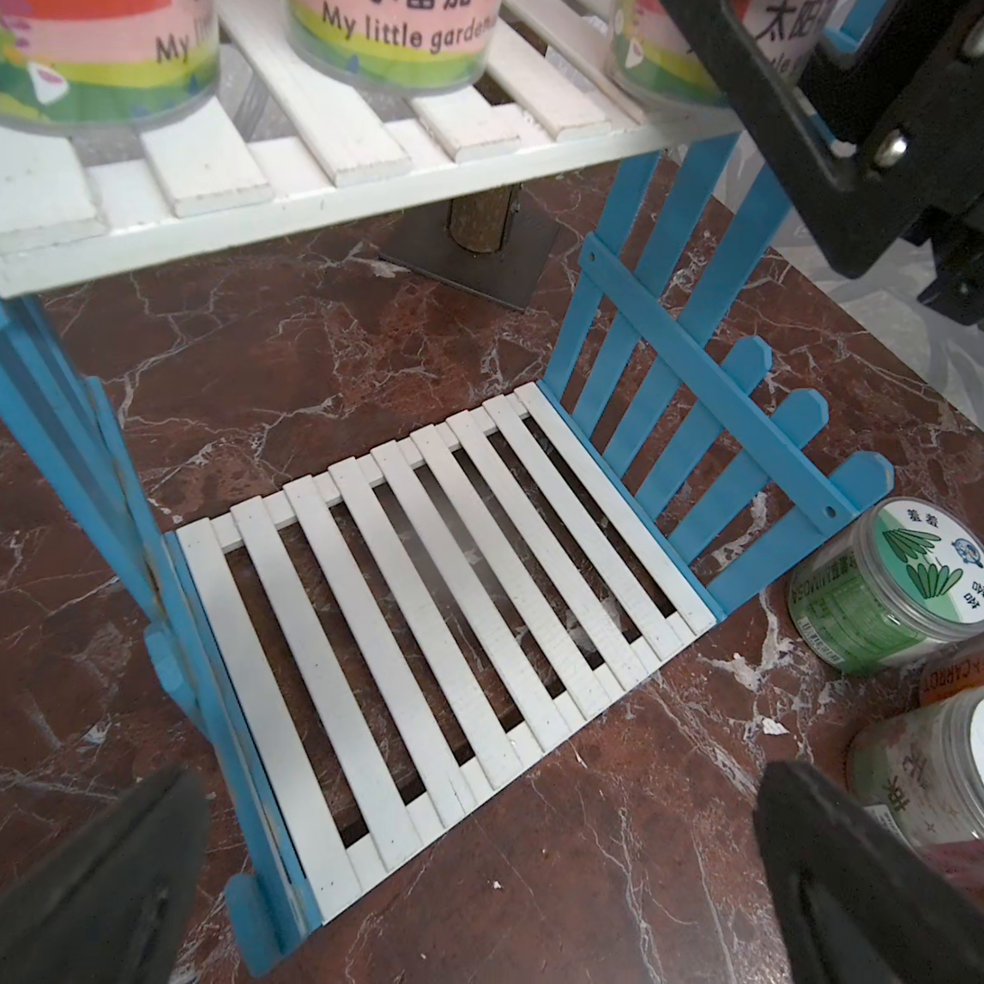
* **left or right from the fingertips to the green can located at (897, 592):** right
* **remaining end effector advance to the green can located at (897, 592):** 0.20 metres
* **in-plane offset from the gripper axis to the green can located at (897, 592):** right by 0.24 metres, down by 0.12 metres
